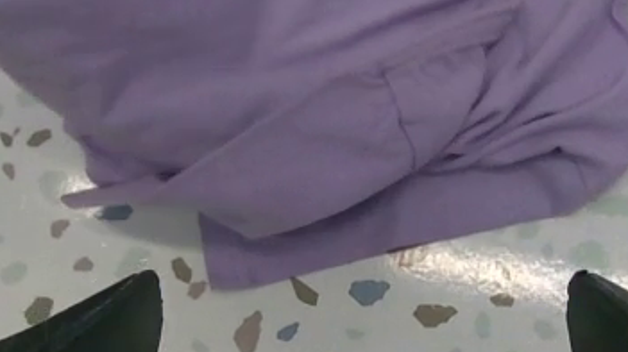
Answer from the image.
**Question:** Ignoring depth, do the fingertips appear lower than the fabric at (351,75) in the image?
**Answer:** Yes.

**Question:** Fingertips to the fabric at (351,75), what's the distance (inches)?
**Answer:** ~6.4 in.

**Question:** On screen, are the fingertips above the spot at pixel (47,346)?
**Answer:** Yes.

